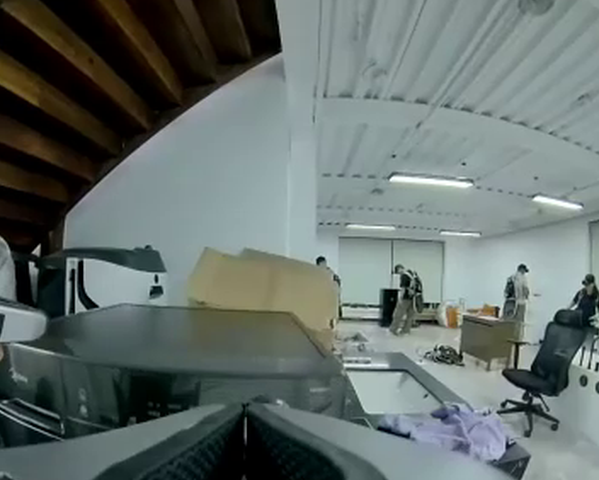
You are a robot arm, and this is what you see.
### I'd like to know how much farther the spot at pixel 472,375 is than the spot at pixel 186,193 from where the camera is. Report lengths in metres. Digits only.
1.51

### What depth does the camera see the spot at pixel 148,135 at in metres? Digits only.
1.50

### So how much further back is the spot at pixel 405,67 than the spot at pixel 245,164, then in metres? Digits only.
0.26

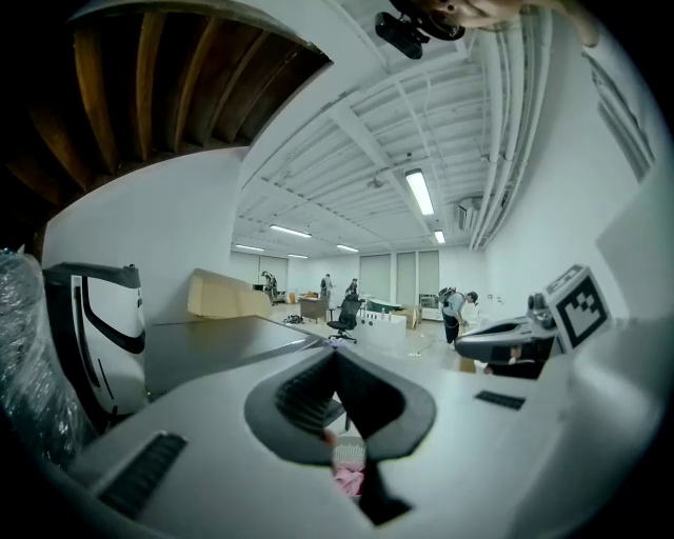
### I'd like to know how much farther the spot at pixel 480,255 is than the spot at pixel 288,160 from where the camera is. Report lengths in metres. Digits only.
2.13

### What depth does the camera see the spot at pixel 195,305 at in metres? Digits only.
0.69

### So how much further back is the spot at pixel 385,283 than the spot at pixel 200,271, then in metres? Digits only.
3.72

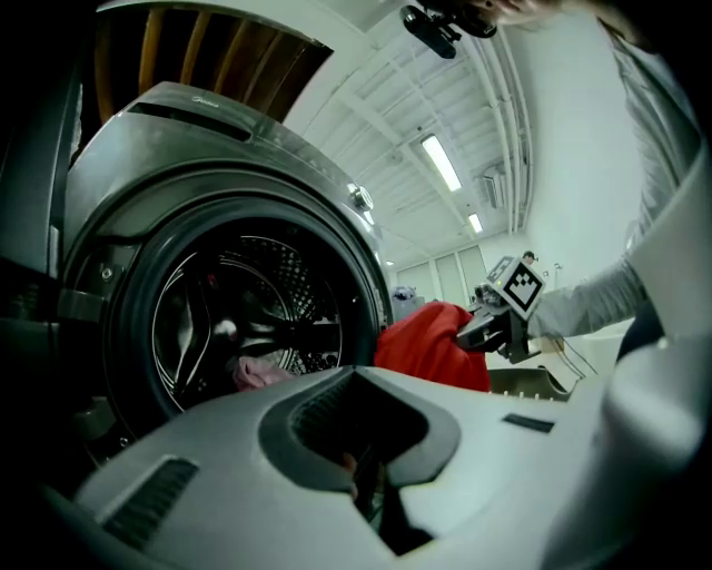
### I'd like to know how much farther the spot at pixel 276,320 is than the spot at pixel 283,375 from where the camera is. Report lengths in metres. Digits only.
0.33

### What depth does the camera see the spot at pixel 500,222 at in metres? Digits only.
3.67

### So how much further back is the spot at pixel 264,375 than the spot at pixel 230,169, then in metres? Digits only.
0.10

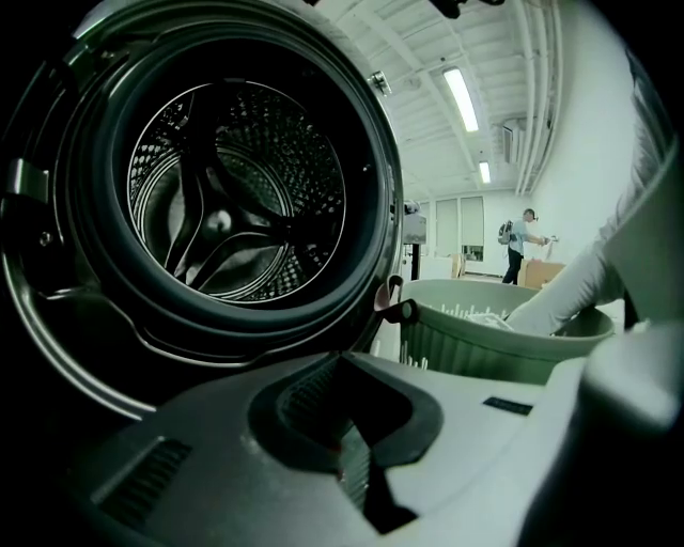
### What depth does the camera see the spot at pixel 434,239 at in metres? Digits only.
4.80

